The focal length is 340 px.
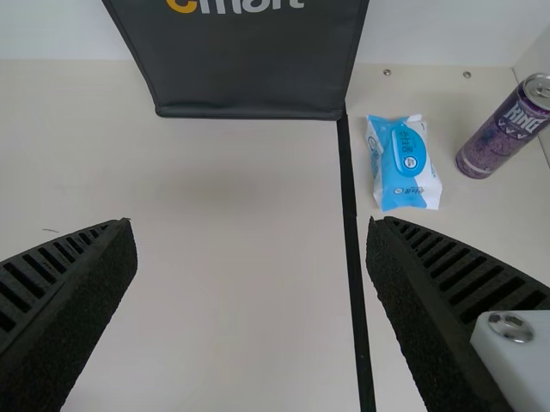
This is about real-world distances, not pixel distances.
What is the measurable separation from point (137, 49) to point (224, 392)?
1.401 ft

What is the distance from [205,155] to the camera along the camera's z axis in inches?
19.93

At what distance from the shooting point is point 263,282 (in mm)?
429

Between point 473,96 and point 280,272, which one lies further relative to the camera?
point 473,96

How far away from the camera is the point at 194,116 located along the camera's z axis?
527 millimetres

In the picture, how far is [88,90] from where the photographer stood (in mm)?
556

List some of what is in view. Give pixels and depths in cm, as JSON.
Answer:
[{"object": "table", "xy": [224, 299], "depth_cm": 41.9}]

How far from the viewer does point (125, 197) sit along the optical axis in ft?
1.560

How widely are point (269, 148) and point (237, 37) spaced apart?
6.43 inches

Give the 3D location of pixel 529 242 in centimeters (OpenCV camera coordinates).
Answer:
(34.9, 5.1, 45.8)

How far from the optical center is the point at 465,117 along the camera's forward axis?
546 millimetres

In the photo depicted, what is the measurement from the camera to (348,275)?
43.5 centimetres

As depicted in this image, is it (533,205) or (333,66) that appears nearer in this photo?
(333,66)

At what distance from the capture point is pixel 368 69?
1.920 feet

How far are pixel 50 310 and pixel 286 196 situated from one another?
41.6cm

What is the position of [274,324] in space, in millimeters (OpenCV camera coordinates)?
(-1, 144, 408)

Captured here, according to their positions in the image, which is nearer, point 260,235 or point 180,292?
point 180,292

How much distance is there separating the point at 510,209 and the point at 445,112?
0.183 metres
